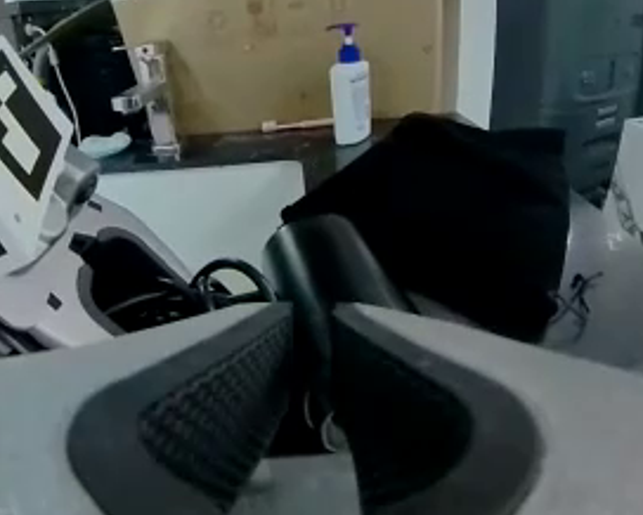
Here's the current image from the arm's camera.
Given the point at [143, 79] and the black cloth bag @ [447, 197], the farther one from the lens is the point at [143, 79].
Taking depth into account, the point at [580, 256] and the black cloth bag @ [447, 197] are 13.1 centimetres apart.
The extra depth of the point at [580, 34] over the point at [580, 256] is 42.5 centimetres.
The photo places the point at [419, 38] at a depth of 46.0 centimetres.
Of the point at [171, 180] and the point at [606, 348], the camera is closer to the point at [606, 348].
